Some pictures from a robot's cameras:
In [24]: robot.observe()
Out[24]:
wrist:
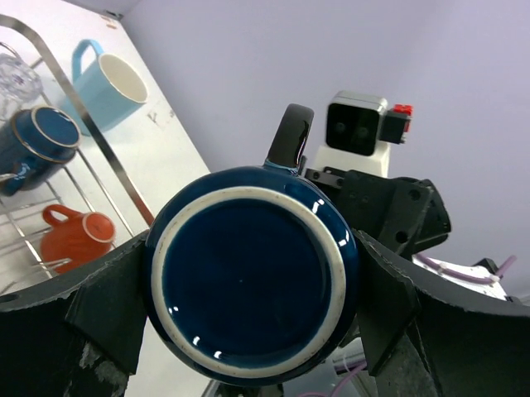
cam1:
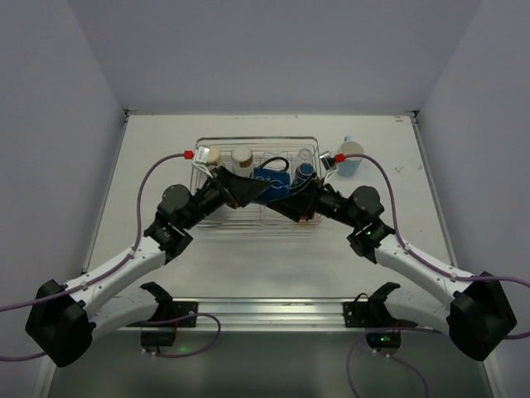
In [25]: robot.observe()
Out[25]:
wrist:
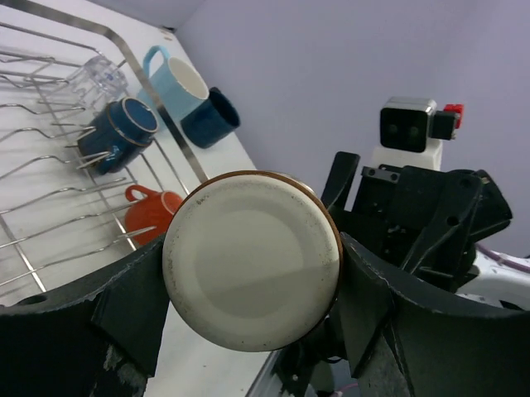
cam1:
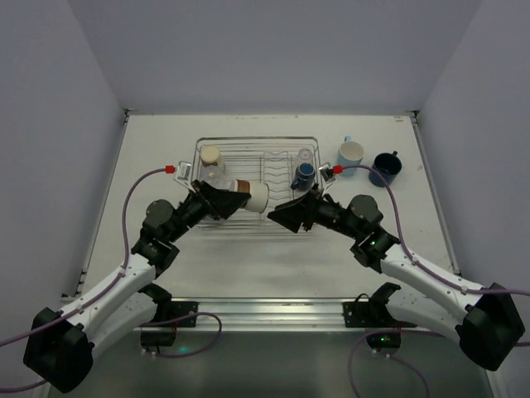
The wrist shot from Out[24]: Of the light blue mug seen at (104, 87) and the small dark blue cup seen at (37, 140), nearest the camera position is the small dark blue cup.
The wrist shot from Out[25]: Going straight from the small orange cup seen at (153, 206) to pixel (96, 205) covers 0.081m.
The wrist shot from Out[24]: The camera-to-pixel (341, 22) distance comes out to 0.675m.
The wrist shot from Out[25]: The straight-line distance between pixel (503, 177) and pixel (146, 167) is 0.709m.
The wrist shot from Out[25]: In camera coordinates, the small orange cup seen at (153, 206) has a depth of 0.369m.
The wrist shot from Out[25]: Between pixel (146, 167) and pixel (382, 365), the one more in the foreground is pixel (382, 365).
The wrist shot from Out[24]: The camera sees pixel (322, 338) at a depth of 0.114m.
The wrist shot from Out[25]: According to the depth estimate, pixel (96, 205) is 0.390m from the camera.
